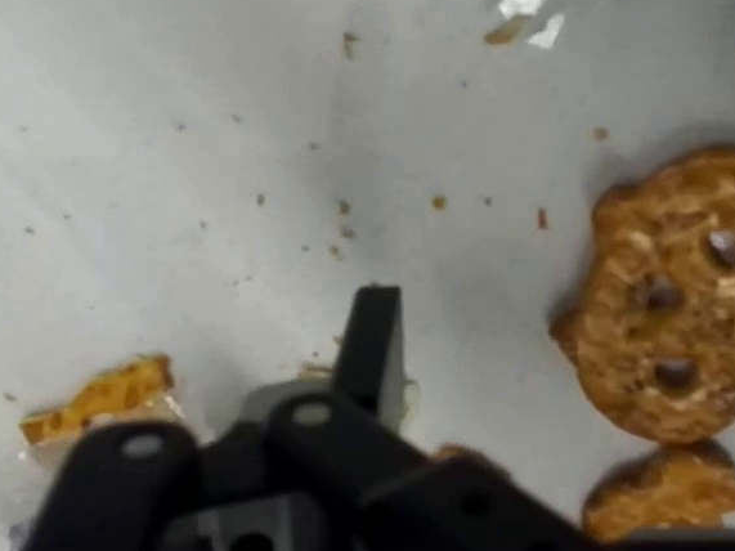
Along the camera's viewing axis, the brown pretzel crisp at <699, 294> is 163mm out.
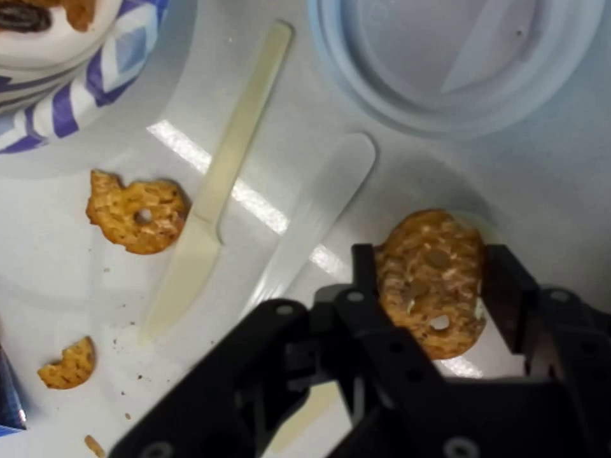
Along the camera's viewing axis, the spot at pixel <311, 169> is 184mm out.
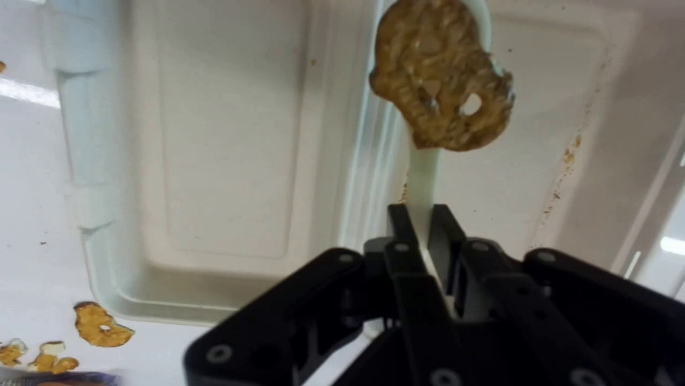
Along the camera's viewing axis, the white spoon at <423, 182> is 163mm out.
